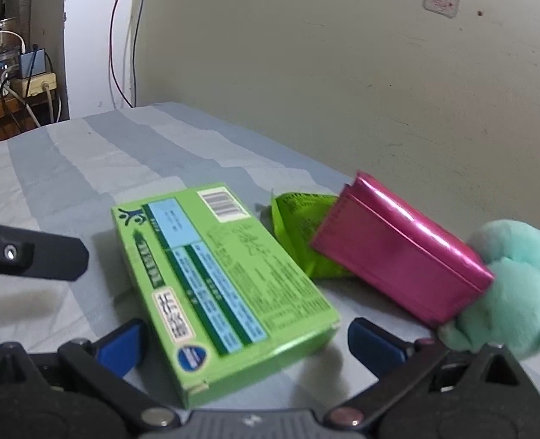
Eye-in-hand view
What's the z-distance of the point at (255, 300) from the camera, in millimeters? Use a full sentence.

The range from the camera to the point at (255, 300) is 132 millimeters.

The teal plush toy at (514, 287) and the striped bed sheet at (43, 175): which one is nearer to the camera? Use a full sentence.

Of the teal plush toy at (514, 287) and the striped bed sheet at (43, 175), the shallower in depth is the teal plush toy.

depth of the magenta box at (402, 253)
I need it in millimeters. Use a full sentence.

The range from the camera to the magenta box at (402, 253) is 152 millimeters.

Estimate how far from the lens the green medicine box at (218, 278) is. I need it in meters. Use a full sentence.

From where the picture was taken, the green medicine box at (218, 278) is about 0.139 meters away.

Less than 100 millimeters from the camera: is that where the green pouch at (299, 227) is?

No

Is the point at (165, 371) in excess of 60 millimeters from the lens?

Yes

